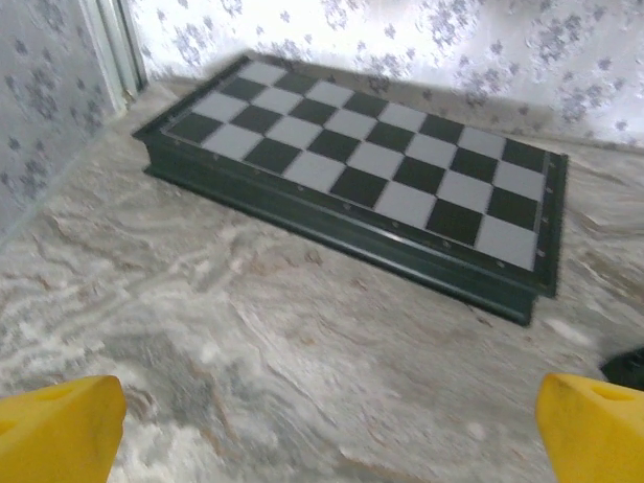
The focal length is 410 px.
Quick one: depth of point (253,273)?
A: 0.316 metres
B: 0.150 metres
A
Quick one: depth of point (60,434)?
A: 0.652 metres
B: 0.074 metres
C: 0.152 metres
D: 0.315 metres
B
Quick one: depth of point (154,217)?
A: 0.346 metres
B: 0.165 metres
A
